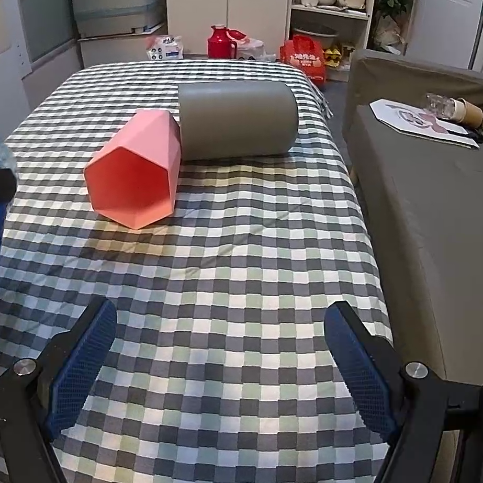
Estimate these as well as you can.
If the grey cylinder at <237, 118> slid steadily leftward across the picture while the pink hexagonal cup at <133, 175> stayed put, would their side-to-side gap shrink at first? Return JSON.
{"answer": "yes"}
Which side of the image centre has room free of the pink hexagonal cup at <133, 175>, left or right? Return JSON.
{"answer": "right"}
